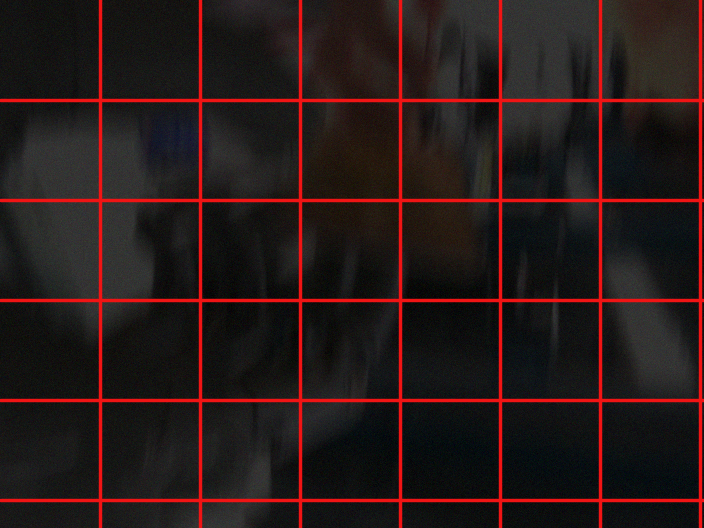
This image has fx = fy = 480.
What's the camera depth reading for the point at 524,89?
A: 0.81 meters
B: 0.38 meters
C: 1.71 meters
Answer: C: 1.71 meters
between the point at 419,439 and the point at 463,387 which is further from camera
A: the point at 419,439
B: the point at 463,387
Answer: B: the point at 463,387
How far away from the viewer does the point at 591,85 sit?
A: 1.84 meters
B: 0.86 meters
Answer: A: 1.84 meters
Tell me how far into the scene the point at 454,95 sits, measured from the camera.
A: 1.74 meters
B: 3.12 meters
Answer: A: 1.74 meters
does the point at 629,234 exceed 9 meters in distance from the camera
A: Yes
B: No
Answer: B: No
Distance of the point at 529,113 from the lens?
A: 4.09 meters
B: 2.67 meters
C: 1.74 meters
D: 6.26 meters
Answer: C: 1.74 meters
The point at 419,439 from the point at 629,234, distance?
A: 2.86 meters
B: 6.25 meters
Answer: A: 2.86 meters
